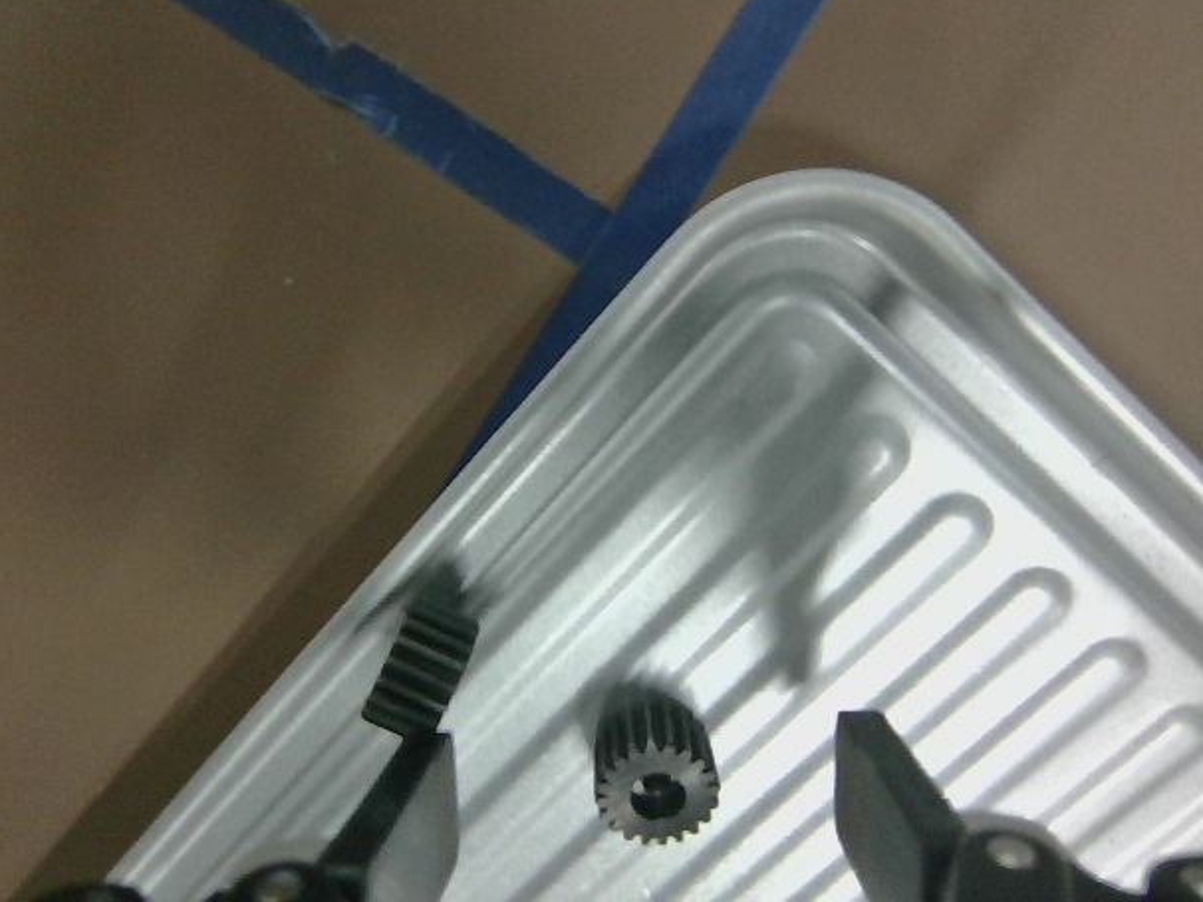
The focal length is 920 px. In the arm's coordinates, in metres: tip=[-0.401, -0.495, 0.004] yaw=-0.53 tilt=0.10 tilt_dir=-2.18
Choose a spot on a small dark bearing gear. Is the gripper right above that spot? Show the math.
Small dark bearing gear: pixel (660, 791)
Where the gripper would land: (639, 757)
Gap right in the picture ≈ 0.004 m
Gap up in the picture ≈ -0.007 m
Picture right, in the arm's axes = (cos(yaw), sin(yaw)) = (cos(-0.53), sin(-0.53)) = (0.863, -0.506)
Picture up, in the arm's axes = (-sin(yaw), cos(yaw)) = (0.506, 0.863)
Move = gap right × picture right + gap up × picture up = 0.004 × (0.863, -0.506) + (-0.007) × (0.506, 0.863) = (0.000, -0.008) m
New position = tip + move = (-0.401, -0.495) + (0.000, -0.008) = (-0.401, -0.503) m
Length of the move = √(0.000² + (-0.008)²) = 0.008 m
Lined up (within 0.02 m)? 0.008 < 0.02, so yes
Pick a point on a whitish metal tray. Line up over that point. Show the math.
Whitish metal tray: pixel (967, 346)
Where the gripper would land: (639, 757)
Gap right in the picture ≈ 0.053 m
Gap up in the picture ≈ 0.070 m
Picture right, in the arm's axes = (cos(yaw), sin(yaw)) = (cos(-0.53), sin(-0.53)) = (0.863, -0.506)
Picture up, in the arm's axes = (-sin(yaw), cos(yaw)) = (0.506, 0.863)
Move = gap right × picture right + gap up × picture up = 0.053 × (0.863, -0.506) + 0.070 × (0.506, 0.863) = (0.081, 0.034) m
New position = tip + move = (-0.401, -0.495) + (0.081, 0.034) = (-0.320, -0.461) m
Length of the move = √(0.081² + 0.034²) = 0.088 m
Lined up to begin with (within 0.02 m)? 0.088 ≥ 0.02, so no
